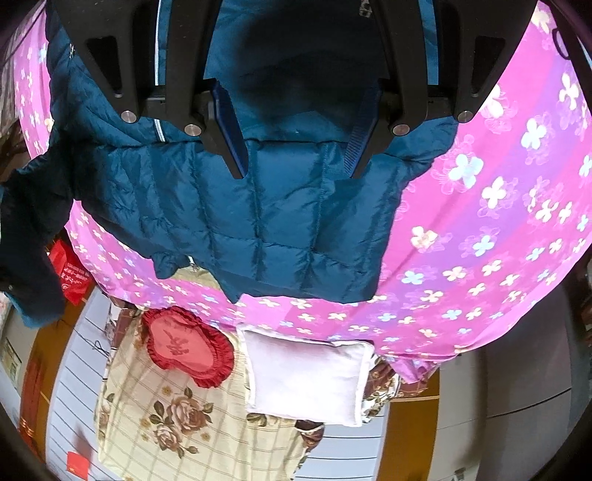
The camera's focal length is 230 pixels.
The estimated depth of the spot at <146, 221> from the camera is 265 millimetres.
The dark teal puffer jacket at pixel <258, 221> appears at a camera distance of 227 millimetres.
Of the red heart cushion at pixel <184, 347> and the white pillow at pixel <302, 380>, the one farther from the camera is the red heart cushion.
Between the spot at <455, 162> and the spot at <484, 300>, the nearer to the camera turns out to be the spot at <455, 162>.
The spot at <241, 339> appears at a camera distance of 665 millimetres.
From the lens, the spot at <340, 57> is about 120 millimetres away.
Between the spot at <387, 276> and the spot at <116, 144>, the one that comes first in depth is the spot at <116, 144>.
